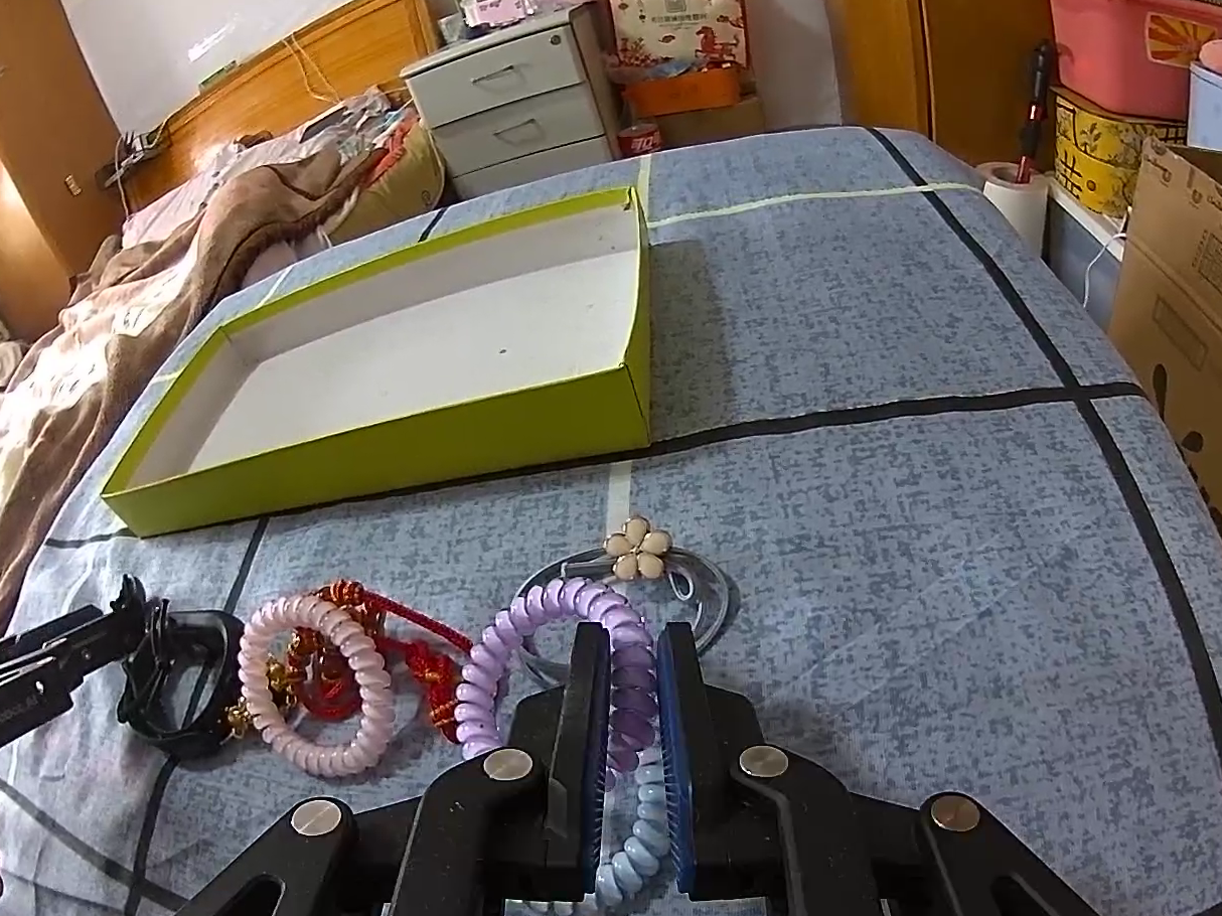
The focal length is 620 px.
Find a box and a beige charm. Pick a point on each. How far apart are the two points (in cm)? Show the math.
Box: at (493, 345), depth: about 26.1 cm
Beige charm: at (639, 550), depth: about 15.7 cm
Difference across the image: about 9.9 cm
Depth difference = 26.1 - 15.7 = 10.4 cm
Straight-line distance = sqrt(difference across the image^2 + depth difference^2) = sqrt(9.9^2 + 10.4^2) = 14.4 cm
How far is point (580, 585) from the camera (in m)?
0.142
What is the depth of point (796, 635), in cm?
14.3
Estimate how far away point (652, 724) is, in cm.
11.9
